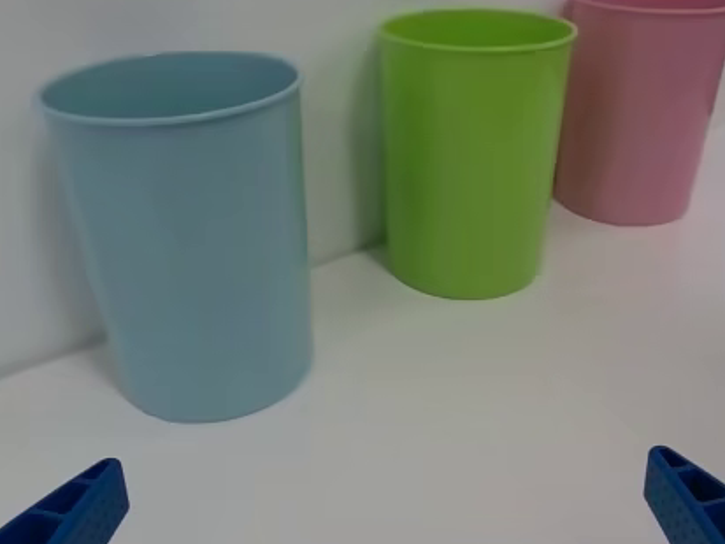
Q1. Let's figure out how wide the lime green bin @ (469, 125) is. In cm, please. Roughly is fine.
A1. The width across the lime green bin @ (469, 125) works out to 14 cm.

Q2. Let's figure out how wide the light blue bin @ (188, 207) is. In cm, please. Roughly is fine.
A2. The width across the light blue bin @ (188, 207) works out to 14 cm.

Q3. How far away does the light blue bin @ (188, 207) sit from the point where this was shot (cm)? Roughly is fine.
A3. From the viewpoint of this photo, the light blue bin @ (188, 207) is 40 cm away.

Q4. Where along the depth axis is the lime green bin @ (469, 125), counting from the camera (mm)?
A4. The z-distance from the camera to the lime green bin @ (469, 125) is 535 mm.

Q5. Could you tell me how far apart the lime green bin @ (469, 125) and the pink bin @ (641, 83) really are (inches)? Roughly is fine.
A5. The actual distance between the lime green bin @ (469, 125) and the pink bin @ (641, 83) is close to 9 in.

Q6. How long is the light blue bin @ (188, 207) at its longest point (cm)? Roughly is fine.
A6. Along its longest axis, the light blue bin @ (188, 207) measures 26 cm.

